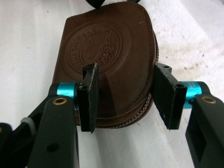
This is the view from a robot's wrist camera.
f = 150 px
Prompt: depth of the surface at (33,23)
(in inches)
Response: Roughly 8 inches

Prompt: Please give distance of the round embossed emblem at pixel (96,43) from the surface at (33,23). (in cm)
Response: Roughly 12 centimetres

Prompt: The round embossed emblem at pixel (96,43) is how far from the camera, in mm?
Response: Roughly 122 millimetres

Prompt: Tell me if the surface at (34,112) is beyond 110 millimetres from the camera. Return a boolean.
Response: False

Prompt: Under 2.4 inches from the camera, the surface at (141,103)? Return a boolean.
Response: False

